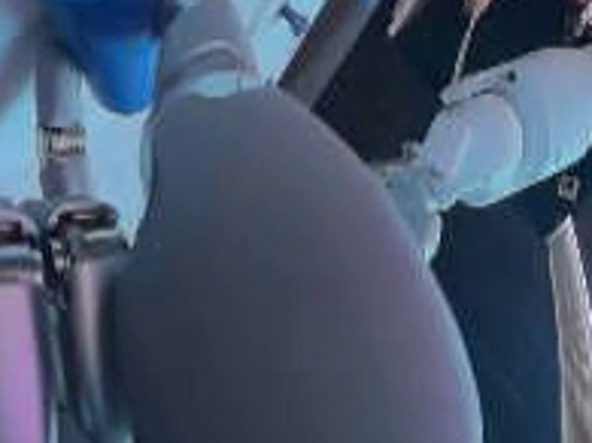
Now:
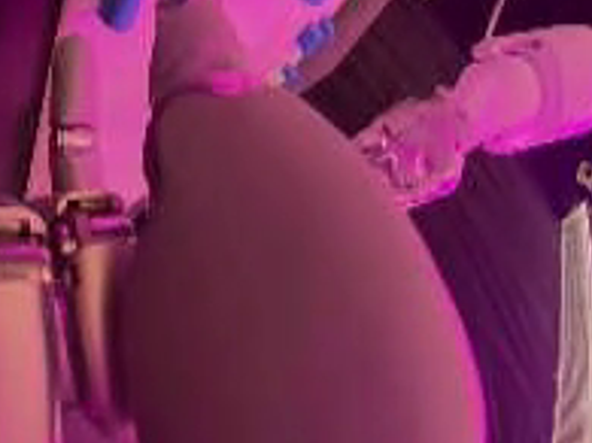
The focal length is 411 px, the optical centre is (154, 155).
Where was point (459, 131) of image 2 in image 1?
[435, 190]
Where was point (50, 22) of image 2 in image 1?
out of view
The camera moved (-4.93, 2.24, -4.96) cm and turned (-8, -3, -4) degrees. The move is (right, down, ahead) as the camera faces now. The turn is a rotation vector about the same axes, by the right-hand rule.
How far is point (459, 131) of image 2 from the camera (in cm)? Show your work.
Same point in image 1: (435, 190)
Lens distortion: too large to triangulate
Depth ≈ 38.1 cm
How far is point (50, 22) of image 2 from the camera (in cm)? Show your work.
Same point in image 1: out of view, so can't triangulate
Depth ≈ 15.0 cm
